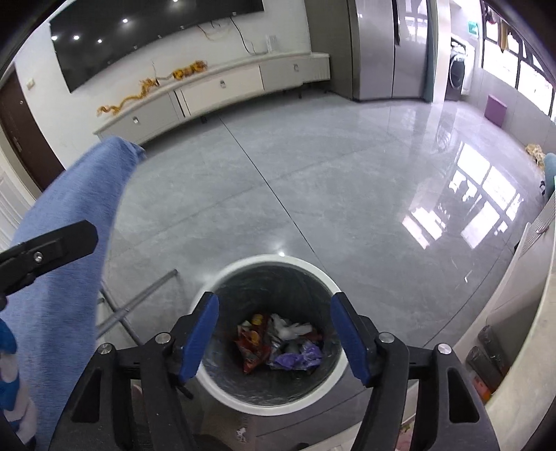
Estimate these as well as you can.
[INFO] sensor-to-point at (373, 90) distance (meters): 1.19
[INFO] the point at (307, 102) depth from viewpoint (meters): 1.37
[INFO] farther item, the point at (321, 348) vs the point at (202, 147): point at (202, 147)
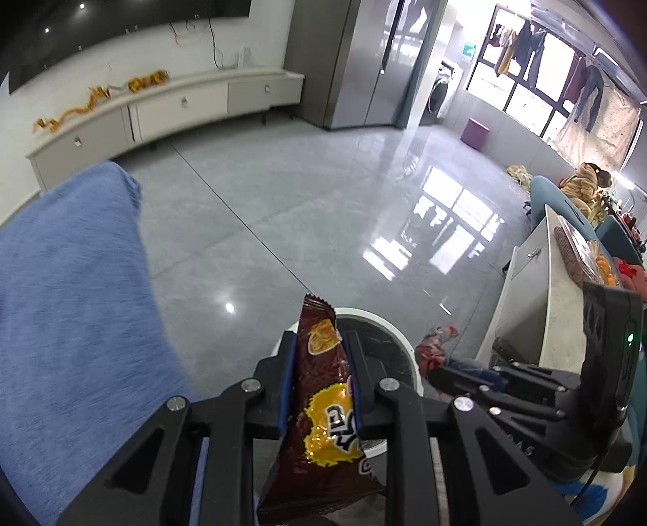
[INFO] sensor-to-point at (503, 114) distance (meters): 2.02
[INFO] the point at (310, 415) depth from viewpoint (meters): 0.08
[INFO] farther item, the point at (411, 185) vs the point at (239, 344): point at (411, 185)
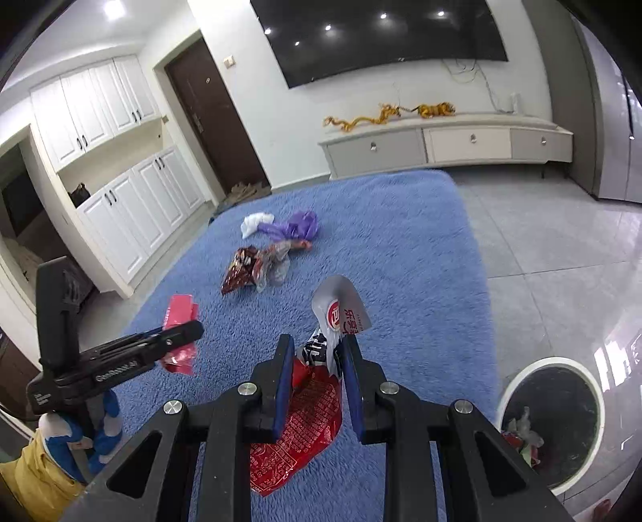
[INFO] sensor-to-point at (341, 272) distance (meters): 0.29
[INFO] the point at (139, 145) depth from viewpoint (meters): 1.84
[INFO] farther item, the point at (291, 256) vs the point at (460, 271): point at (291, 256)
